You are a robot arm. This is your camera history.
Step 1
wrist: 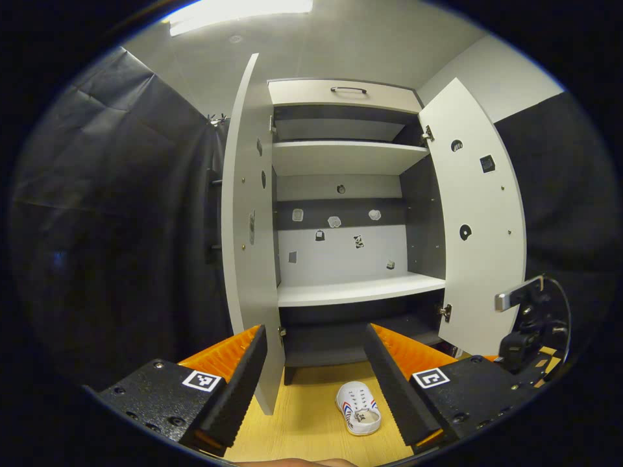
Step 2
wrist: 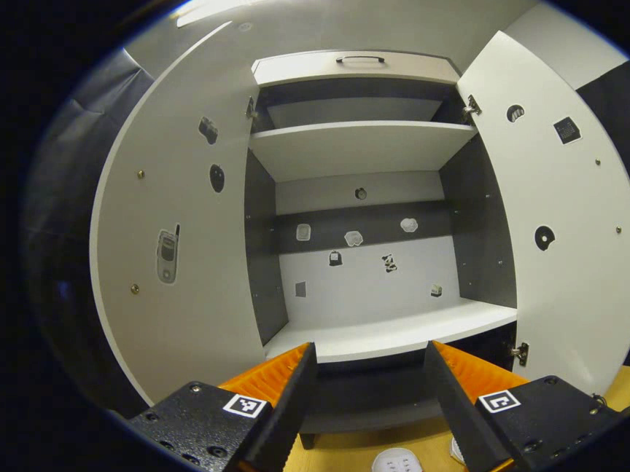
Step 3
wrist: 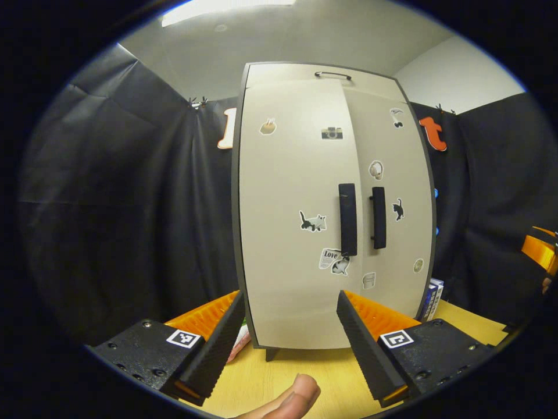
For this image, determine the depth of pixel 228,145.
~64.9 centimetres

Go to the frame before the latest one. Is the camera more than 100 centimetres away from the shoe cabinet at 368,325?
no

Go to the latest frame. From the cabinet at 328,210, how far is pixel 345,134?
~13.1 centimetres

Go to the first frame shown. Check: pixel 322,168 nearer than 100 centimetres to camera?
yes

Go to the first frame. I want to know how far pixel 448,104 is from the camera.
~34.7 centimetres

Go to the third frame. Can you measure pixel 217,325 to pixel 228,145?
~68.3 centimetres

